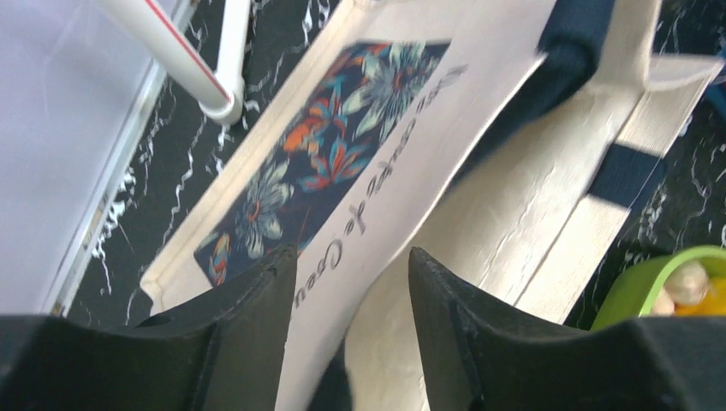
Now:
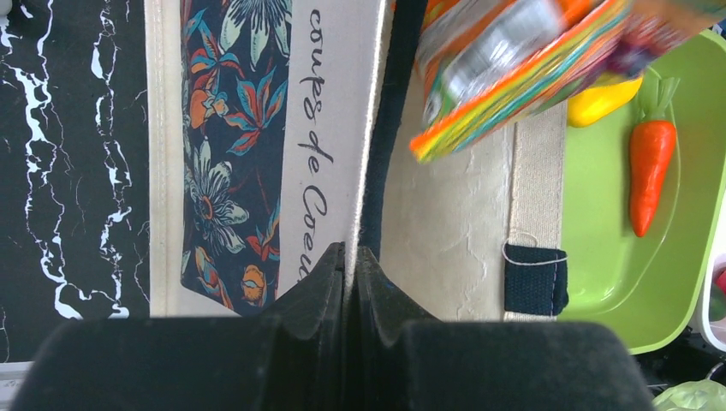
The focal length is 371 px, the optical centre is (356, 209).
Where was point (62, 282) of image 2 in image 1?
hidden
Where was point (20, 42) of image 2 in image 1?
[230, 143]
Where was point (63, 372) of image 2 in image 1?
on the gripper
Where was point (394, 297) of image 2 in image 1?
on the gripper
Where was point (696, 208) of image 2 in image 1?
out of view
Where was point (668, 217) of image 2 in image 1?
out of view
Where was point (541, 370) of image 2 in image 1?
on the gripper
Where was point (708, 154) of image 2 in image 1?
out of view
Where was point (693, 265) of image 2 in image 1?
out of view
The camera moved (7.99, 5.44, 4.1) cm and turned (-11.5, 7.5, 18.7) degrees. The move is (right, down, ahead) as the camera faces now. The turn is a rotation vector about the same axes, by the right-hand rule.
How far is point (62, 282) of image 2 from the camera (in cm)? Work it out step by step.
In image 1: hidden, so can't triangulate
Estimated depth ≈ 34.9 cm
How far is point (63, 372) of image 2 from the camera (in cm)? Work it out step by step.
In image 1: it moves with the camera, so can't triangulate
Estimated depth ≈ 3.0 cm
